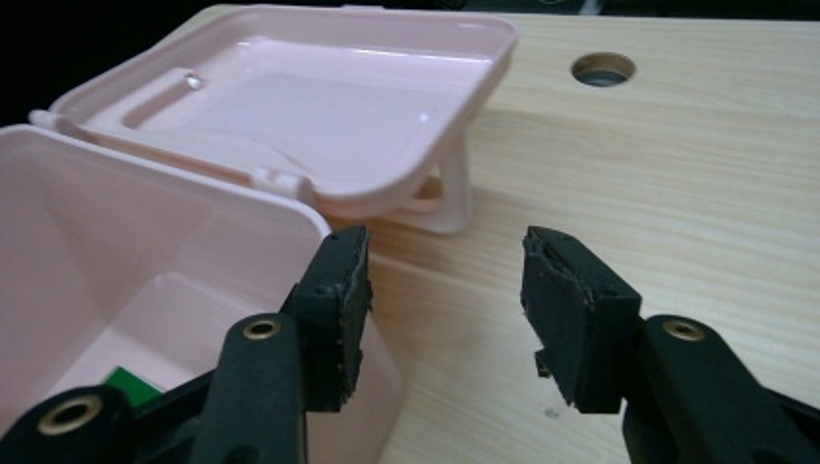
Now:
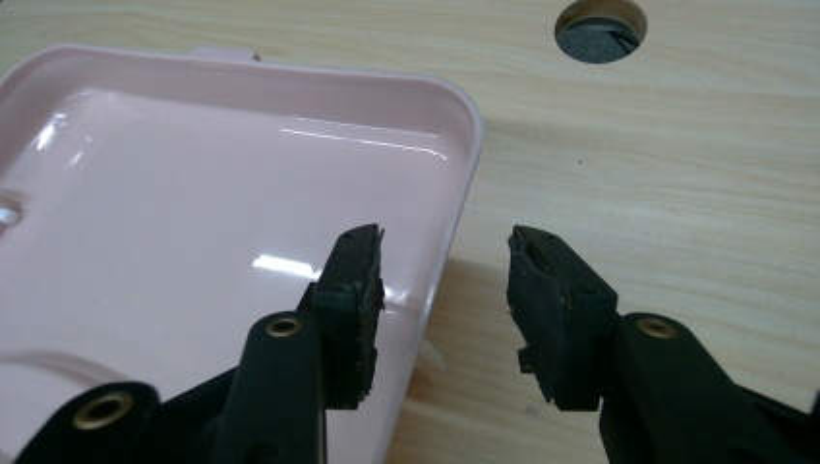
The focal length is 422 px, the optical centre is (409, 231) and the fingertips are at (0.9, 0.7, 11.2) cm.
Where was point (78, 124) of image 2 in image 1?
[246, 58]
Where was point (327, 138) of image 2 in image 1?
[408, 58]
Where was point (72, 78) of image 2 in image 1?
[254, 27]
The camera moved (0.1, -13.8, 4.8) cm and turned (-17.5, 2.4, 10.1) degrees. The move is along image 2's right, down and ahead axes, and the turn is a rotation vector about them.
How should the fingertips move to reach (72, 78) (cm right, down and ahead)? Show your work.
Same point in image 1: (254, 27)
Lens distortion: small
Without the rotation = (254, 27) rotated by (17.5, -2.4, -10.1) degrees = (141, -129)
Shift in y = -129 - 78 = -207 px
Pixels from centre = -129 - 231 = -360 px
Depth = (focal length * move down - pixels from centre * move ahead) / shift = (422 * (-13.8) - (-360) * 4.8) / (-207) = (-5823.6 - (-1728)) / (-207) = -4095.6 / (-207) = 19.8 cm
Right of the camera ≈ -16.0 cm
Down from the camera ≈ -7.3 cm
Offset = (right, down, depth) - fingertips = (-16.0, -7.3, 19.8) - (0.9, 0.7, 11.2) = (-16.9, -8.0, 8.6) cm
If I closed now, would that point be between the fingertips? no
